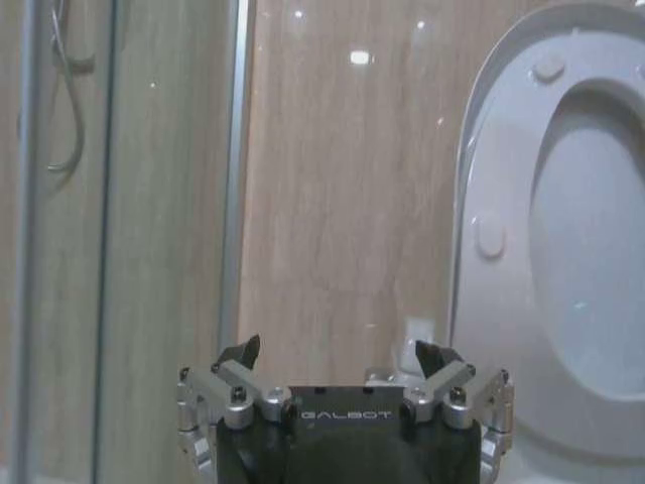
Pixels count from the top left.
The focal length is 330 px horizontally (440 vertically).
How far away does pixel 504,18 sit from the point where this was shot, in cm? Roughly 70.0 cm from the viewpoint.
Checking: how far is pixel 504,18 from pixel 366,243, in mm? Approximately 471 mm.
